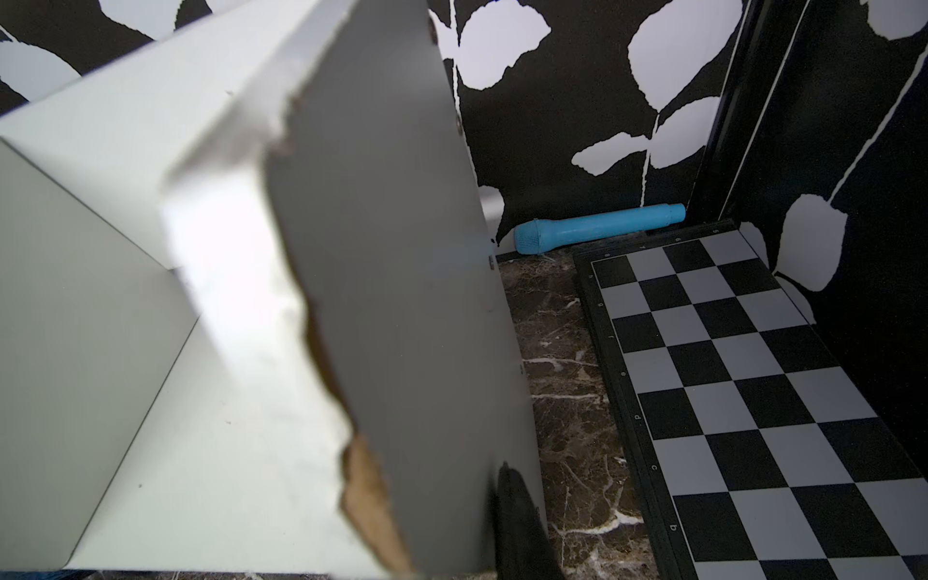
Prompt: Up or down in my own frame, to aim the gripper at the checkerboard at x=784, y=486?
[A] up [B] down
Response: B

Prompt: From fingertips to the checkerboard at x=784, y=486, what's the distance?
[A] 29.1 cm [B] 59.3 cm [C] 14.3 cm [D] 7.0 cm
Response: A

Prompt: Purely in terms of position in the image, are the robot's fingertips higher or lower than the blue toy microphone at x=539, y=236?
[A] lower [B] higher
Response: A

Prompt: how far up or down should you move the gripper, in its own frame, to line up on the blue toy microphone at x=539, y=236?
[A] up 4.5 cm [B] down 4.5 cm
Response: B

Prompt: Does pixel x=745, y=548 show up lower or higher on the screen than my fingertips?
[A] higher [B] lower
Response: B

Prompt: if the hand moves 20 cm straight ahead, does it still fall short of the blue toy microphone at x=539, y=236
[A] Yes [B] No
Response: A

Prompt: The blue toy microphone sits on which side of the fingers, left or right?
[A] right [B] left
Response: A

